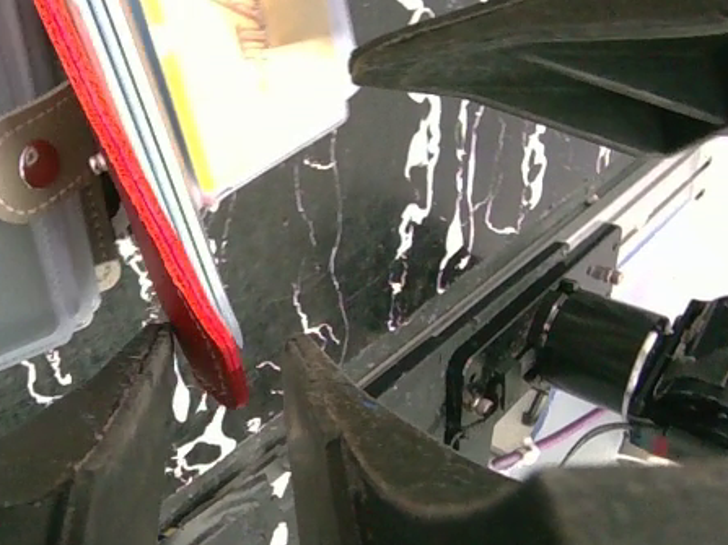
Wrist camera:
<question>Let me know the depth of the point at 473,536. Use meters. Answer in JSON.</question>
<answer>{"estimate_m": 0.042}</answer>
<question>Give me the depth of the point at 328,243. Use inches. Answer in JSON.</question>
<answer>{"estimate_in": 10.3}</answer>
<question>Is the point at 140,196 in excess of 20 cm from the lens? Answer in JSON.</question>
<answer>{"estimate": false}</answer>
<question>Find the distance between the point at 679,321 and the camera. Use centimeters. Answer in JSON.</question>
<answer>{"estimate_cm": 42.3}</answer>
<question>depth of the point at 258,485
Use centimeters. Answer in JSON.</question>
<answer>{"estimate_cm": 28.1}</answer>
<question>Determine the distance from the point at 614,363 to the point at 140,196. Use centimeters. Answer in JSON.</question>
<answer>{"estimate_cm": 35.0}</answer>
